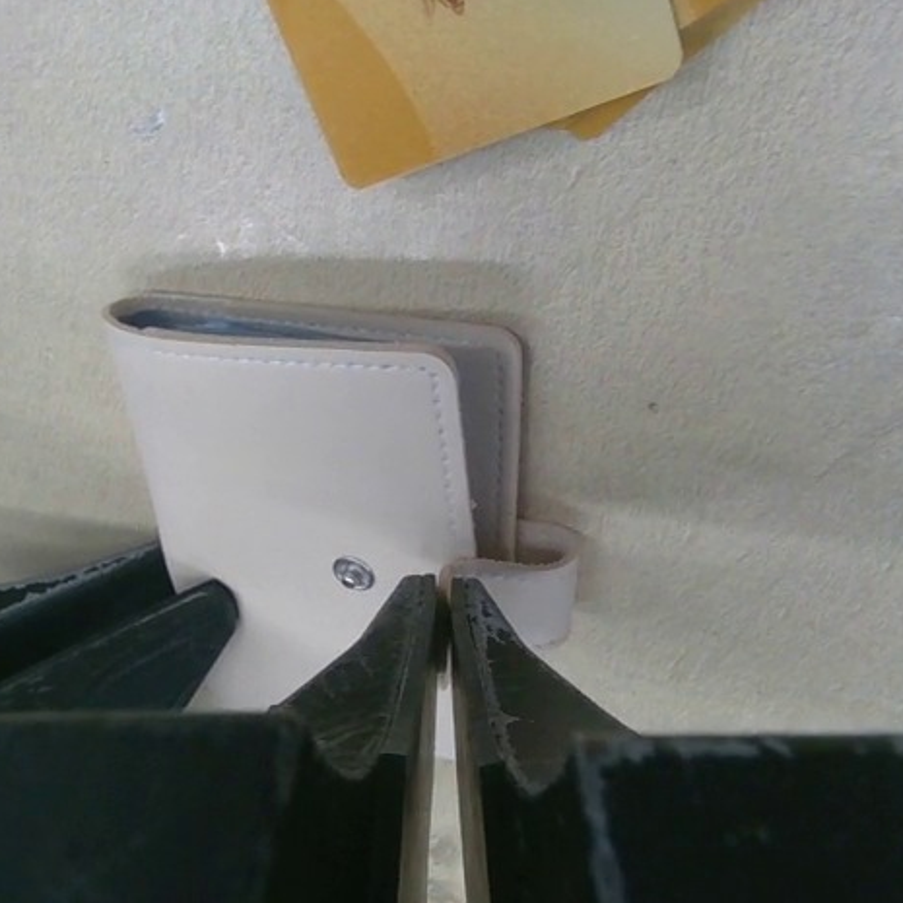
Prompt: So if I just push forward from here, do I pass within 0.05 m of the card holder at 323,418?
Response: Yes.

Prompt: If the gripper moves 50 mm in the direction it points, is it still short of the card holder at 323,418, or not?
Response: No.

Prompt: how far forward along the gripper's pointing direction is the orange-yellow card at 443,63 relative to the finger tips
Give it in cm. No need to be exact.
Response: 4

